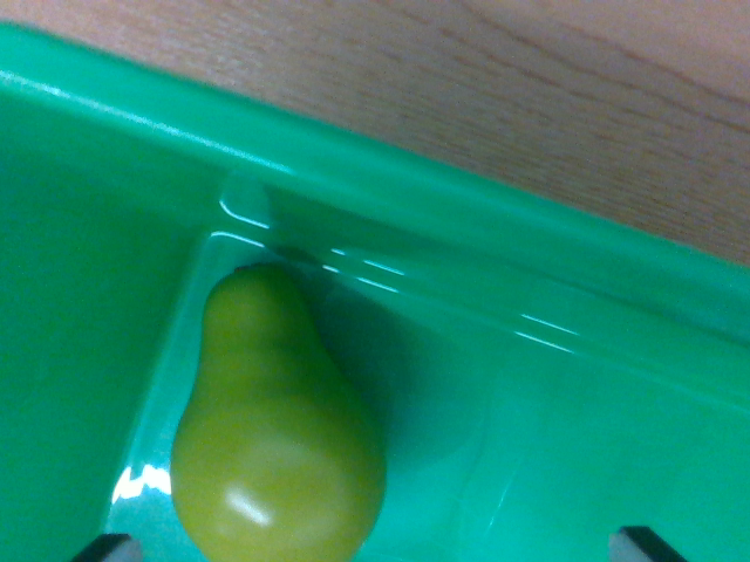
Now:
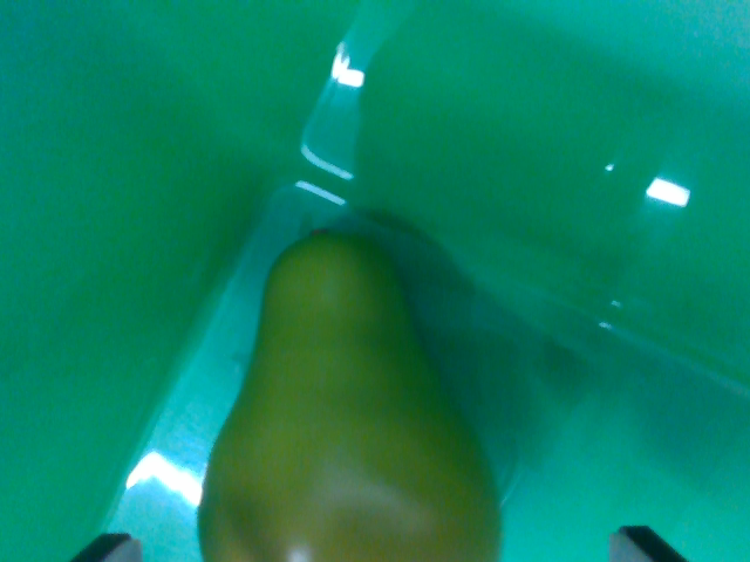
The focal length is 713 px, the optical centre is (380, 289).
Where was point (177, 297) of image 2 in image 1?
[137, 332]
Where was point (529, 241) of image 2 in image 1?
[403, 258]
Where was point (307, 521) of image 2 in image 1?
[241, 479]
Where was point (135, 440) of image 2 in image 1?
[120, 450]
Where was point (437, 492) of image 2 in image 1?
[334, 447]
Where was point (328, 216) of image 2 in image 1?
[250, 255]
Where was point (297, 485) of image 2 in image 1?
[232, 454]
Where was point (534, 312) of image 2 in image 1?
[419, 311]
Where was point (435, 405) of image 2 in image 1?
[334, 388]
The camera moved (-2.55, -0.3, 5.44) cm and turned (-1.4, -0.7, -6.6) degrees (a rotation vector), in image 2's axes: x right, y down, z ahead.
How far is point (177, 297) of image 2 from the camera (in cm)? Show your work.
In image 1: (137, 332)
Lens distortion: small
With the camera's turn undone = (137, 332) rotated by (1.4, 0.7, 6.6) degrees = (145, 287)
Parallax in x = 145 - 177 = -32 px
Pixels from centre = 145 - 380 = -235 px
Depth = (focal length · move right - pixels from centre · move ahead) / parallax = (713 · (-2.55) - (-235) · 5.44) / (-32) = (-1818.15 - (-1278.4)) / (-32) = -539.75 / (-32) = 16.9 cm
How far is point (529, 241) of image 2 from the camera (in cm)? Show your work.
In image 1: (403, 258)
Lens distortion: small
With the camera's turn undone = (403, 258) rotated by (1.4, 0.7, 6.6) degrees = (416, 244)
Parallax in x = 416 - 529 = -113 px
Pixels from centre = 416 - 380 = 36 px
Depth = (focal length · move right - pixels from centre · move ahead) / parallax = (713 · (-2.55) - 36 · 5.44) / (-113) = (-1818.15 - 195.84) / (-113) = -2013.99 / (-113) = 17.8 cm
